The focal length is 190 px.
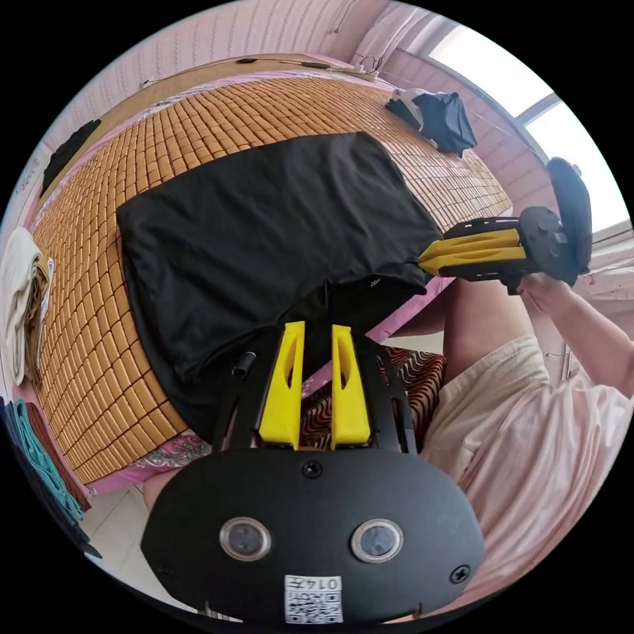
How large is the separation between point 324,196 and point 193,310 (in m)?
0.224

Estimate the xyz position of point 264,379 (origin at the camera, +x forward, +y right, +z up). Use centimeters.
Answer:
(7.9, -2.5, -2.5)

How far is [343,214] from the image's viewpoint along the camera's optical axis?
0.228m

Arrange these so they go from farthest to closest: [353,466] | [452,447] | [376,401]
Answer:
1. [452,447]
2. [376,401]
3. [353,466]

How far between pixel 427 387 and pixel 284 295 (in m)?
0.253

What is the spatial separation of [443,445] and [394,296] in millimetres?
205

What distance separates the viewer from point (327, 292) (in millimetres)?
215

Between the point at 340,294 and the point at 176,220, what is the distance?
24.1 centimetres

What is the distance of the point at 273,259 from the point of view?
206 millimetres

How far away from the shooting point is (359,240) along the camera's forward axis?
229 millimetres

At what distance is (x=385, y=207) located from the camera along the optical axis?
0.244 meters

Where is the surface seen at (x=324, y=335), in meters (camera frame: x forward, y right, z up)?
(0.215, 0.006, -0.015)

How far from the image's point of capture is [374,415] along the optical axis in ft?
0.216

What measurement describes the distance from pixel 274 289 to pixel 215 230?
109 millimetres

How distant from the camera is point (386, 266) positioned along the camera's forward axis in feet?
0.771

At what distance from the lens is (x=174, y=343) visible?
0.551 feet

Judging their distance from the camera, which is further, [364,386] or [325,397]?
[325,397]

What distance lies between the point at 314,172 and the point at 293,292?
19.0 centimetres

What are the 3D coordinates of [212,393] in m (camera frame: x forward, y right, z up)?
(0.178, -0.119, -0.078)

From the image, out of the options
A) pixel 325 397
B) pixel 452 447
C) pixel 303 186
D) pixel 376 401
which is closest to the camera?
pixel 376 401

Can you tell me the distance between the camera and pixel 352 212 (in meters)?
0.231

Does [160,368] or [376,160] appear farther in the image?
[376,160]
